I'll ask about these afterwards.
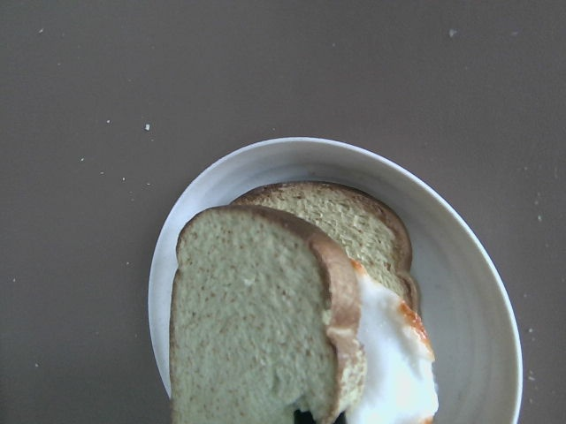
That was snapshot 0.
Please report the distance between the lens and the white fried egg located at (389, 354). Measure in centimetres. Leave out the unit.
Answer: 17
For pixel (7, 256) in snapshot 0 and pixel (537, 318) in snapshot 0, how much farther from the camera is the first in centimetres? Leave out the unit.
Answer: 20
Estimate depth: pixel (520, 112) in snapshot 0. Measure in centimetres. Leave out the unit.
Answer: 17
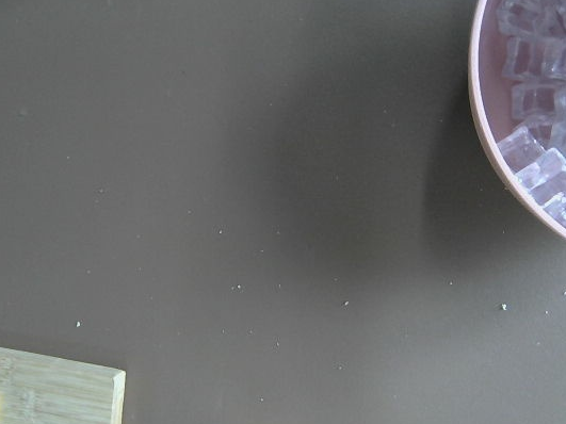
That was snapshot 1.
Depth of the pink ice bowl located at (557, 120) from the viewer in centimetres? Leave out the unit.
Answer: 26
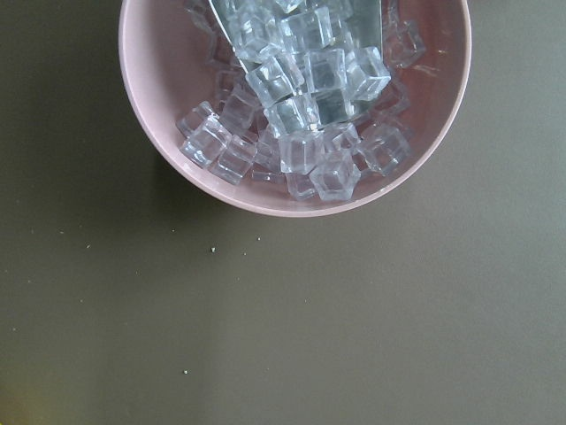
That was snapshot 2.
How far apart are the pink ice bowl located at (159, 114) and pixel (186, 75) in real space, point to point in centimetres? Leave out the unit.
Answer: 6
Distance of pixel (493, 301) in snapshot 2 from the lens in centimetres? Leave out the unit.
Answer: 33
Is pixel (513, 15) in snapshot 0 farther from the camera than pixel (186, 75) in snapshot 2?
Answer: no
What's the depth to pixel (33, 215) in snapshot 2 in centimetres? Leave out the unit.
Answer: 32
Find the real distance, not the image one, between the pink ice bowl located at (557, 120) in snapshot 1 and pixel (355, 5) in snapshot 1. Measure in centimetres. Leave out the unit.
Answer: 15
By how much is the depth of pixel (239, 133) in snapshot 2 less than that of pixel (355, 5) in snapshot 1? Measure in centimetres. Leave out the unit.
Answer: 5
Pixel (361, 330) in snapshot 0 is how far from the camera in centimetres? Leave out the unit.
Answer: 18
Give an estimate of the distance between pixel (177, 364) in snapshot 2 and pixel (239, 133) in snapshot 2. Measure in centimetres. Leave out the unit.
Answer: 19
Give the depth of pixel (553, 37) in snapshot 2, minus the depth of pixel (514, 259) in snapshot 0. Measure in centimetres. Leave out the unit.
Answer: 15
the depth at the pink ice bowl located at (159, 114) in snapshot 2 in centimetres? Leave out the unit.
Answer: 25
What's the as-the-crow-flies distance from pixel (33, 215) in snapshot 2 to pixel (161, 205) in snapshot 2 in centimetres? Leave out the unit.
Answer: 10
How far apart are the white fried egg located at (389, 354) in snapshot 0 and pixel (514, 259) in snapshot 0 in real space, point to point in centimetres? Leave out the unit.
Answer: 7
